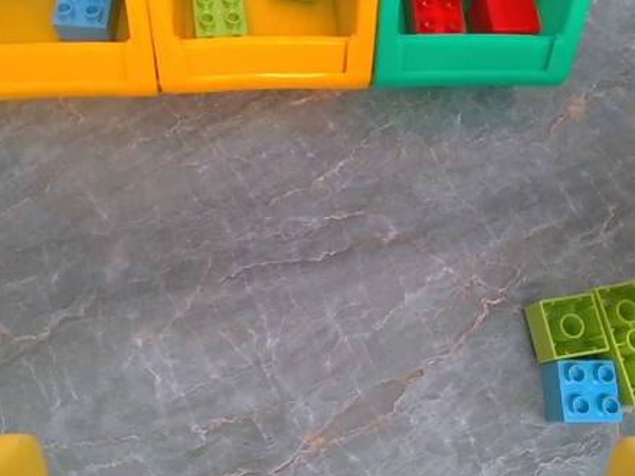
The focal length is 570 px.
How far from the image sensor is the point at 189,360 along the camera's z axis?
29.9 centimetres

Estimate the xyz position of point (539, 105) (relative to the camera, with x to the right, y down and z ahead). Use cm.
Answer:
(14.5, -8.7, 37.2)

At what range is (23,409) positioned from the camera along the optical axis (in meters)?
0.28

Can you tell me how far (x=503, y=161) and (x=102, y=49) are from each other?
242 millimetres

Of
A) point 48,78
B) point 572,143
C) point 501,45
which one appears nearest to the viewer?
point 48,78

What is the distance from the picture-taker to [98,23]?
0.34 metres

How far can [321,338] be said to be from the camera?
30.9cm

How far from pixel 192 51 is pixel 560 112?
0.24 metres

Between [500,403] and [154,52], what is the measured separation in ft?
0.88

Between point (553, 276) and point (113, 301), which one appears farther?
point (553, 276)

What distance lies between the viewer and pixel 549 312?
1.015 feet

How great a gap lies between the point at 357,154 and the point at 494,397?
0.529 feet

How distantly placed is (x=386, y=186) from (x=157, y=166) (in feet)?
0.45

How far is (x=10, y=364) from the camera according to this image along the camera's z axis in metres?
0.29

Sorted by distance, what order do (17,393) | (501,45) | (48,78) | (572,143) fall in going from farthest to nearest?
(572,143) > (501,45) > (48,78) > (17,393)

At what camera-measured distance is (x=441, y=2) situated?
0.36 m

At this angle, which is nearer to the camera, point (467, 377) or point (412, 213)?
point (467, 377)

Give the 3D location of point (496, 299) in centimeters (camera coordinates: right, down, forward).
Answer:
(10.3, 3.6, 32.5)

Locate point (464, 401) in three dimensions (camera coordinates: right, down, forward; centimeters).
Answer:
(8.0, 8.9, 30.4)

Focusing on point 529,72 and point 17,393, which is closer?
point 17,393

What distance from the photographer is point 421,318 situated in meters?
0.32

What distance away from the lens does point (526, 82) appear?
343 mm

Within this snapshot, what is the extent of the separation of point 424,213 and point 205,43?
157 millimetres
